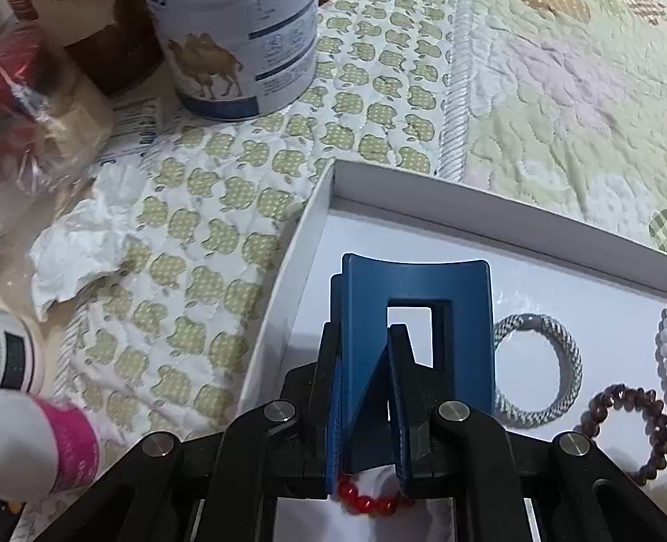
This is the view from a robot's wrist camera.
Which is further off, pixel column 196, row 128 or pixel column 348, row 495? pixel column 196, row 128
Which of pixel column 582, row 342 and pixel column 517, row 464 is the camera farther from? pixel column 582, row 342
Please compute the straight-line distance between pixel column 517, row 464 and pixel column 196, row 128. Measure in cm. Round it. approximately 23 cm
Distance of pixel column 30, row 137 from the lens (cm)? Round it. approximately 16 cm
